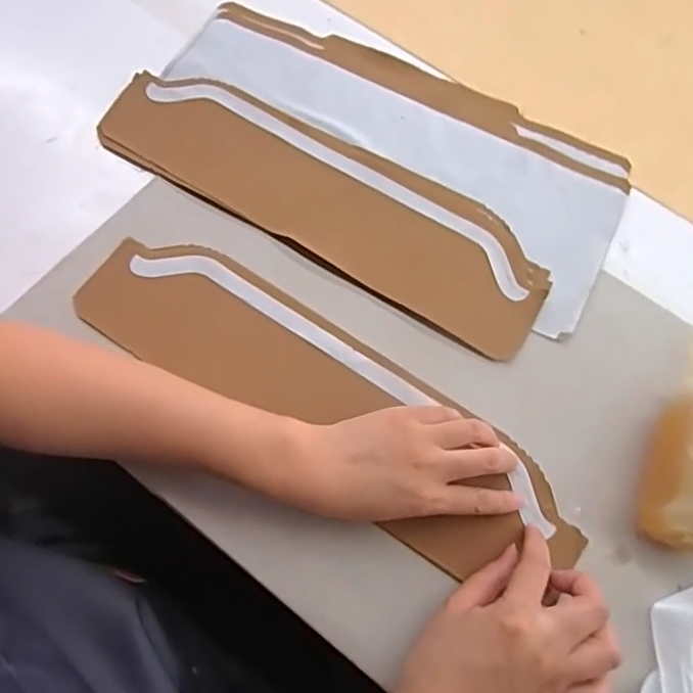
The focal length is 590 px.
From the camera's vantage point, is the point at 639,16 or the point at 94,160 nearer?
the point at 94,160

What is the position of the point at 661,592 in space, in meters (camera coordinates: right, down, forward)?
(0.219, 0.170, 0.412)

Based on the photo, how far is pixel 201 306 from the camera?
481mm

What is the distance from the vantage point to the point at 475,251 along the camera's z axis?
1.644ft

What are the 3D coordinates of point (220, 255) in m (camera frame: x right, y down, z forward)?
(-0.105, -0.076, 0.494)

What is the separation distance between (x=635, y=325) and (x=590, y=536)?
0.550 feet

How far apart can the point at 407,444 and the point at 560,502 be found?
13.2 cm

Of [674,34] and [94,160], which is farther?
[674,34]

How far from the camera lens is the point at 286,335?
1.567ft

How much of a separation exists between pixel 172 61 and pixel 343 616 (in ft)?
1.656

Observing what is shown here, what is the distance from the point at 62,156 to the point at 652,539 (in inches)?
22.32

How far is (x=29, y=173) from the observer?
1.700 ft

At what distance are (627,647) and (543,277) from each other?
0.277m

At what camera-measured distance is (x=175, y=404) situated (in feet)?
1.249

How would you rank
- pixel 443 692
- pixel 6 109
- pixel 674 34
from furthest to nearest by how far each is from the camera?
pixel 674 34, pixel 6 109, pixel 443 692

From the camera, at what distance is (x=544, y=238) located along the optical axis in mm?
509

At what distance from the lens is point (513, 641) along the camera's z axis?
0.343 m

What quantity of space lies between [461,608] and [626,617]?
0.123 metres

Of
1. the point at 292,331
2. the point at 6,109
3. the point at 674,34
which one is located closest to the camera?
the point at 292,331

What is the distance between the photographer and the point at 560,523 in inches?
16.72

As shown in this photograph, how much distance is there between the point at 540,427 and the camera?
451 mm

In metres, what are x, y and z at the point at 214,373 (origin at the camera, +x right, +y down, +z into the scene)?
(-0.103, 0.021, 0.461)
